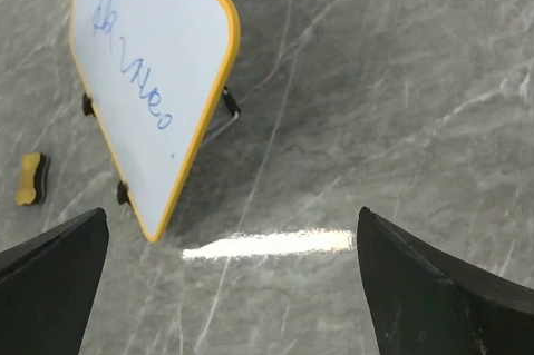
Q: lateral offset of the whiteboard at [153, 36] from the end effector's fingertips. (Unit: centimetres) A rough figure will do.
A: Left by 8 cm
Q: Looking down the gripper's axis, how far ahead of the tips is the whiteboard, in centimetres? A rough figure will do.
A: 25 cm
